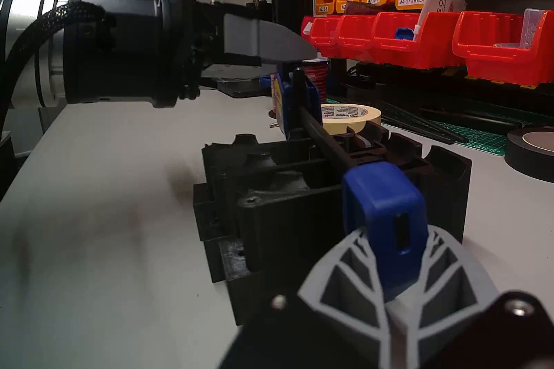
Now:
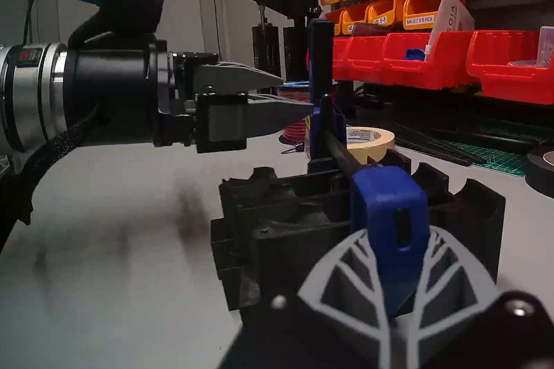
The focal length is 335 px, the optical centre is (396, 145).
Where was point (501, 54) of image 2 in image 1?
[487, 36]
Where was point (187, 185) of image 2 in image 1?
[173, 158]
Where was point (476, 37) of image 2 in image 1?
[463, 17]
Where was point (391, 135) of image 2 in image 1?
[377, 112]
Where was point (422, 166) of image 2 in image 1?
[398, 136]
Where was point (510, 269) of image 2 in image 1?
[481, 237]
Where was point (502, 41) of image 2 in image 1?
[488, 22]
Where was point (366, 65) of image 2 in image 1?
[357, 44]
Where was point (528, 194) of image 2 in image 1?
[506, 171]
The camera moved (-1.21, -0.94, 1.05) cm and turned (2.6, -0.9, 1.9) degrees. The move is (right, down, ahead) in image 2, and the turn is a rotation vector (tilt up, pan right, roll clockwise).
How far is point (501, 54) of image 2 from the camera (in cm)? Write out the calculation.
Same point in image 1: (487, 36)
Lens distortion: small
With the camera's turn undone = (487, 36) rotated by (-2.6, 0.9, -1.9) degrees = (488, 49)
Disparity in x = 488 − 501 = -13 px
Pixels from centre = 488 − 396 = 92 px
Depth = (focal length × move right − pixels from centre × move ahead) ÷ disparity = (335 × (-1.21) − 92 × 1.05) ÷ (-13) = (-405.35 − 96.6) ÷ (-13) = -501.95 ÷ (-13) = 38.6 cm
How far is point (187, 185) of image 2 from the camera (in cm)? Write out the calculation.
Same point in image 1: (173, 158)
Lens distortion: too large to triangulate
Depth ≈ 34.5 cm
